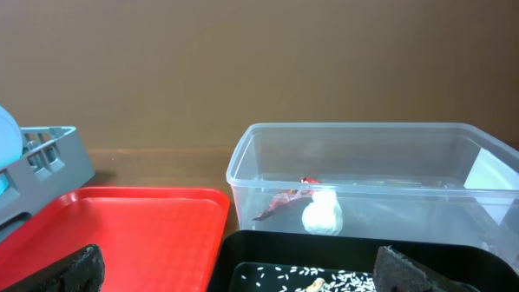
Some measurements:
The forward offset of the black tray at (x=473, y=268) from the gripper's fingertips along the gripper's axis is 13 cm.
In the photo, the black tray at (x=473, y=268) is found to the right of the gripper.
